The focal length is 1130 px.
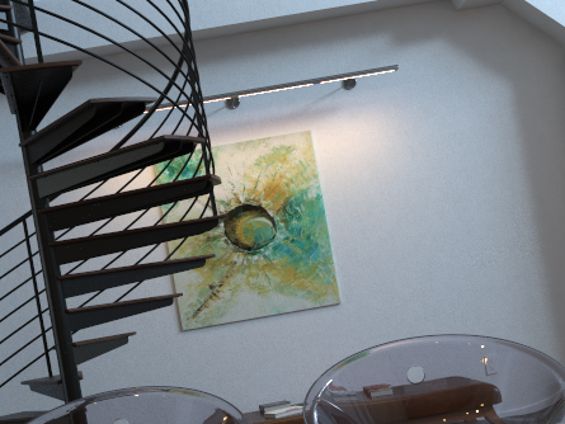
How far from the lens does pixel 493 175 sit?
7.82 metres

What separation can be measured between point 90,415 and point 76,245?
12.7ft

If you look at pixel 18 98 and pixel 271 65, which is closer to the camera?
pixel 18 98

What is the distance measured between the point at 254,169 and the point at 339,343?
1.32 m

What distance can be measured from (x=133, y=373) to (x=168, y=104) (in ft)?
5.95

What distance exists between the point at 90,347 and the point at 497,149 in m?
3.19

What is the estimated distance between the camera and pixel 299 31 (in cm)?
782

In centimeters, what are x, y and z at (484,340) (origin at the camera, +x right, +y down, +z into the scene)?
(42, 27, 237)

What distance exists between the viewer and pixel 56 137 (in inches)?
227

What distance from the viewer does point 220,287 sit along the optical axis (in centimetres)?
762

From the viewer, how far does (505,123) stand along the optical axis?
309 inches

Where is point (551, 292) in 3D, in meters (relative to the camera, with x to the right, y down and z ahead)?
(1.84, 0.56, 7.77)

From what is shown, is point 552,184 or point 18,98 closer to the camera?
point 18,98

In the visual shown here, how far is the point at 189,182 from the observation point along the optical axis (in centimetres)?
590

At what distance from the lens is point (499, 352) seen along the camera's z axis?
2345mm

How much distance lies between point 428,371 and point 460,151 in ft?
18.2

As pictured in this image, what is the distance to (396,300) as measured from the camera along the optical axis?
25.3 ft

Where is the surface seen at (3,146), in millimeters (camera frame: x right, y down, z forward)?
(-1893, -442, 7615)

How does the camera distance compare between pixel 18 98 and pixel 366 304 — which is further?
pixel 366 304

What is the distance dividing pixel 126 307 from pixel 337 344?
1755 mm

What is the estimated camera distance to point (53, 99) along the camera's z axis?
18.7 feet
